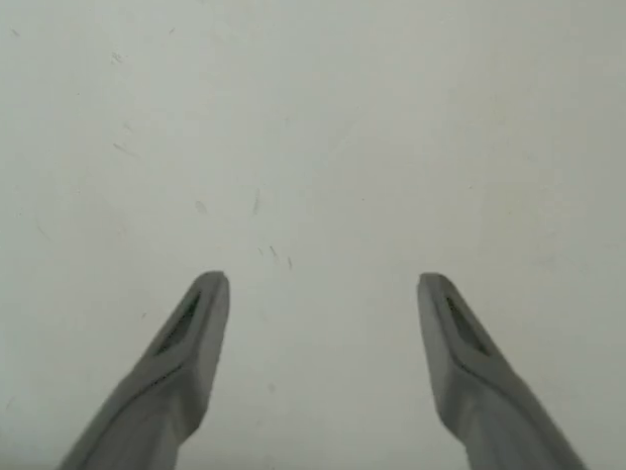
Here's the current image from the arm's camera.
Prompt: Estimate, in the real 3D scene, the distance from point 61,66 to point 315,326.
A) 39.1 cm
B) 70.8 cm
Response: A) 39.1 cm

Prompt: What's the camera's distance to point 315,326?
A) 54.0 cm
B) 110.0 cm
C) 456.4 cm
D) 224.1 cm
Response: A) 54.0 cm

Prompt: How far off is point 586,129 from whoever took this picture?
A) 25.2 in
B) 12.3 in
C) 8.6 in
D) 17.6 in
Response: D) 17.6 in

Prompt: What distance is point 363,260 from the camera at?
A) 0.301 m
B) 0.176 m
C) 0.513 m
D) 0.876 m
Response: C) 0.513 m

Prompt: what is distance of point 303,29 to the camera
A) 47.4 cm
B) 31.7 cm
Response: A) 47.4 cm

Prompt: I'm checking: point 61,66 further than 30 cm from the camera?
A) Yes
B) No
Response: A) Yes

